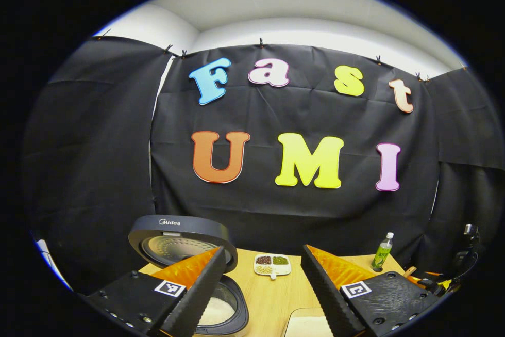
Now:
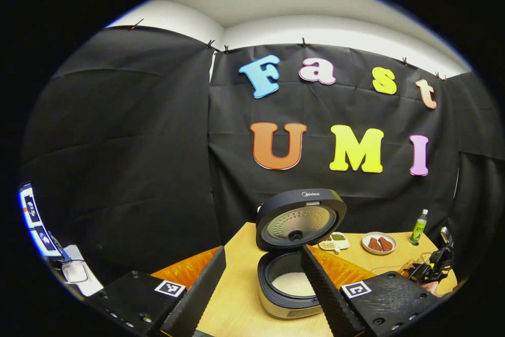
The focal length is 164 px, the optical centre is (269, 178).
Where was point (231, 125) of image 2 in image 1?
[173, 134]
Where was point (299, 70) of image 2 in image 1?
[249, 73]
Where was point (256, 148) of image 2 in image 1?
[196, 159]
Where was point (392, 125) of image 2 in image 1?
[355, 132]
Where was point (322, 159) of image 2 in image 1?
[267, 173]
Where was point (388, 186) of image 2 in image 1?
[347, 203]
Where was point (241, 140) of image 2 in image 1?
[182, 150]
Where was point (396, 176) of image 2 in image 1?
[358, 191]
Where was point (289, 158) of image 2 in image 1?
[230, 170]
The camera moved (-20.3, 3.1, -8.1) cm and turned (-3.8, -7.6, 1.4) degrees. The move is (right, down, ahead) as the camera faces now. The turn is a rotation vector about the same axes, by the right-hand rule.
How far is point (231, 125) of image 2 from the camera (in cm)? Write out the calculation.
Same point in image 1: (173, 134)
Lens distortion: too large to triangulate
Estimated depth ≈ 88.6 cm
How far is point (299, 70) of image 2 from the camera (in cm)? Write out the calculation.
Same point in image 1: (249, 73)
Lens distortion: too large to triangulate
Estimated depth ≈ 76.3 cm
